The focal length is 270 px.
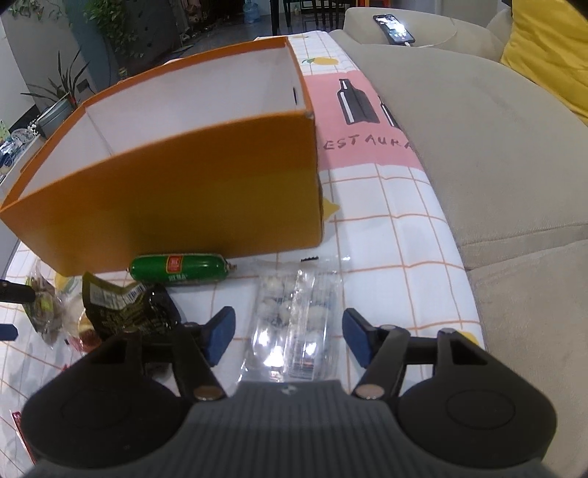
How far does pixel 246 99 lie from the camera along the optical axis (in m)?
0.307

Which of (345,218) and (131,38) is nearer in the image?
(345,218)

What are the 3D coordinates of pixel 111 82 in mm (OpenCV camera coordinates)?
(-1854, -1713, 2012)

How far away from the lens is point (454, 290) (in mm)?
181

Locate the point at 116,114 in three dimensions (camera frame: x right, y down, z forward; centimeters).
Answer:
(-23.8, -18.3, 29.0)

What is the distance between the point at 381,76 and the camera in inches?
16.58

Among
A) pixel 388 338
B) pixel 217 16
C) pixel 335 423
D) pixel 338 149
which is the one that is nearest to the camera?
pixel 335 423

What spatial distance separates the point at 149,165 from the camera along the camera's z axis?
138 mm

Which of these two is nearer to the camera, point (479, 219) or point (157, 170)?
point (157, 170)

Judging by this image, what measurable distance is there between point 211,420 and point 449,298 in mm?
185

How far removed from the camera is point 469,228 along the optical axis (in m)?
0.223

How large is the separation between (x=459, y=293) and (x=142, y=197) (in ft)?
0.768

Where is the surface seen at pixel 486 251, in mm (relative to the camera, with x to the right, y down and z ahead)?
(183, 3, 210)

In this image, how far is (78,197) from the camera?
14.6cm

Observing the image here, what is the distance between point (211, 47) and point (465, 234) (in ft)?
11.091

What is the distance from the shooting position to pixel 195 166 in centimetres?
14.3

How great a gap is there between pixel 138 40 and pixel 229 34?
54.49 inches

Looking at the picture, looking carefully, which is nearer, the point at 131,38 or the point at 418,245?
the point at 418,245

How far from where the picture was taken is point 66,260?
20.5 cm

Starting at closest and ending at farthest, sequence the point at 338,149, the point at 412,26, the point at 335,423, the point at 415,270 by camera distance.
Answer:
the point at 335,423
the point at 415,270
the point at 338,149
the point at 412,26

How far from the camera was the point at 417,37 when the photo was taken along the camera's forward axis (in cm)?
57.8

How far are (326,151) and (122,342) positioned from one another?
0.887 ft

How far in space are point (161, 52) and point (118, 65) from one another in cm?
65.7
